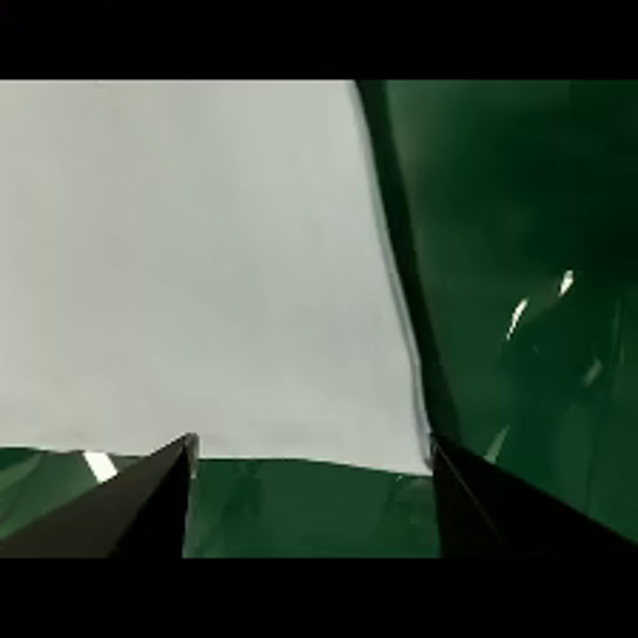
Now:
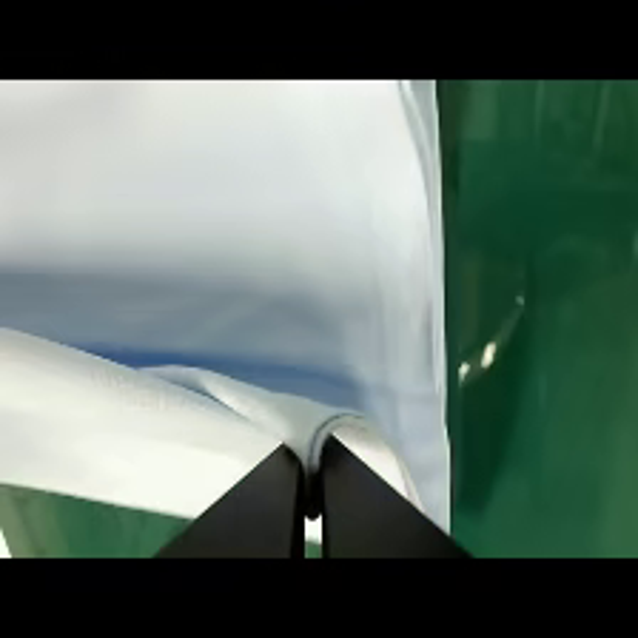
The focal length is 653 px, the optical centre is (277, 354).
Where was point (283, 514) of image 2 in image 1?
on the gripper
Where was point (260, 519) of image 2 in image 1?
on the gripper
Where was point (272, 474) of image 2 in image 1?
on the gripper
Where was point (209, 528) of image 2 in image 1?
on the gripper
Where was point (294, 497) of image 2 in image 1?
on the gripper
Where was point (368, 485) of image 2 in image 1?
on the gripper
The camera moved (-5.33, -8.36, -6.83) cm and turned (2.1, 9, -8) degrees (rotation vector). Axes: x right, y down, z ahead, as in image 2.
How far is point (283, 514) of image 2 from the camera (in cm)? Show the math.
In image 1: it moves with the camera, so can't triangulate
Depth by eye ≈ 11.9 cm
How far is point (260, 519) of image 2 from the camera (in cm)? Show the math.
In image 1: it moves with the camera, so can't triangulate
Depth by eye ≈ 11.7 cm
